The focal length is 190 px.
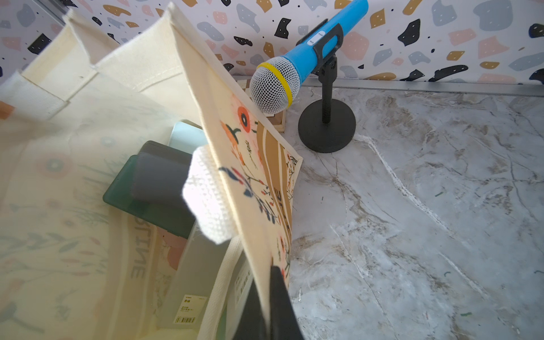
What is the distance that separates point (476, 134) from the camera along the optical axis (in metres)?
0.328

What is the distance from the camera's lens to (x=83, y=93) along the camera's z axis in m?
0.186

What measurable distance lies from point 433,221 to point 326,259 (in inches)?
6.98

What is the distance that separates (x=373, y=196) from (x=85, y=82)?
41.0 centimetres

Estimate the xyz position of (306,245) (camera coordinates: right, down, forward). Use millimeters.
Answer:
(68, 125, 337)

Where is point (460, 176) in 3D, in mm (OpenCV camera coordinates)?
(317, 11, 314)

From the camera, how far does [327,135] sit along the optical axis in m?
0.378

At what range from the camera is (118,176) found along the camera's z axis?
0.698 ft

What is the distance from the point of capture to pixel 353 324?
0.285 metres

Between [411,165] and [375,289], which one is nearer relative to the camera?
[375,289]

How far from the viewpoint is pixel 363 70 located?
425 mm

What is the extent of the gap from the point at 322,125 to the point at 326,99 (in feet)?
0.227

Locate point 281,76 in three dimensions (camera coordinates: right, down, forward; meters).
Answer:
(0.014, -0.086, 0.192)

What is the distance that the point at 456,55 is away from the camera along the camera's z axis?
1.143ft

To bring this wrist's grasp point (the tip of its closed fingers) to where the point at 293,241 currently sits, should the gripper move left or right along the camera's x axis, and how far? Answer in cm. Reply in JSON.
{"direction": "right", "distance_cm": 4.6}

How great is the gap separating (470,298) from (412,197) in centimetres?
14.0

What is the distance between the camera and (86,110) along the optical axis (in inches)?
7.78

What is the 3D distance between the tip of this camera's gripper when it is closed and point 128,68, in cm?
16.7

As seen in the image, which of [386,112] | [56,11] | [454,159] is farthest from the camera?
[56,11]

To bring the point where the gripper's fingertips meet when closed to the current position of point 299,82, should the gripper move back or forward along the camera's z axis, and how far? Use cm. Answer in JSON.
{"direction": "forward", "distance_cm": 11.2}

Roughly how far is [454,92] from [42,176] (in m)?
0.624

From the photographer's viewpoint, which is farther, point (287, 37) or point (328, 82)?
point (287, 37)

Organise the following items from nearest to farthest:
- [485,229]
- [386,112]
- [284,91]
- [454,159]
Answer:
[284,91]
[485,229]
[454,159]
[386,112]

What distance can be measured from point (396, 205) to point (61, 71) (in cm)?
45.2

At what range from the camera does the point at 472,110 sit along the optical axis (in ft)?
1.126

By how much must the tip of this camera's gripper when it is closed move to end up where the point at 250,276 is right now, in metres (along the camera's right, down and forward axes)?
(-0.010, 0.000, 0.002)

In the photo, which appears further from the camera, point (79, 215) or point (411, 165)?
point (411, 165)
